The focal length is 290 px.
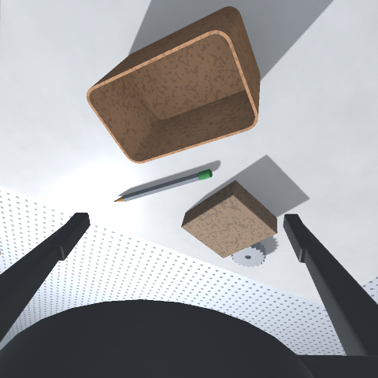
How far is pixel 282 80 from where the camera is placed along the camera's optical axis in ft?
0.83

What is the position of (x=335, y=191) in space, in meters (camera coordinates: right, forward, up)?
(0.165, 0.317, -0.002)

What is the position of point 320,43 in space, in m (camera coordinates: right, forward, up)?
(0.107, 0.227, 0.117)

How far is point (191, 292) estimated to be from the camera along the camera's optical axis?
2265mm

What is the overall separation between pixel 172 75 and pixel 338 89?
0.489 ft

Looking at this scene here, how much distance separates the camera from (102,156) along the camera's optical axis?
35.5 centimetres

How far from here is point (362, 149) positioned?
0.28m

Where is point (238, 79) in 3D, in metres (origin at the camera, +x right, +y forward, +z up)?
(0.045, 0.257, 0.098)

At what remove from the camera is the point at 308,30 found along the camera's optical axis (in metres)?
0.22

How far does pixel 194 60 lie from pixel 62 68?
133 mm

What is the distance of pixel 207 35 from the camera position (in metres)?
0.17

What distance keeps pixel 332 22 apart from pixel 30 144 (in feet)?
1.13

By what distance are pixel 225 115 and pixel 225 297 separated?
218.1cm

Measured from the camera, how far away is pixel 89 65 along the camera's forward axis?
283mm

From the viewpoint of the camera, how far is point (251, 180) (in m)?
0.33

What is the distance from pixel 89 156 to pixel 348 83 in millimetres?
288

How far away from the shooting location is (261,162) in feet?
1.03
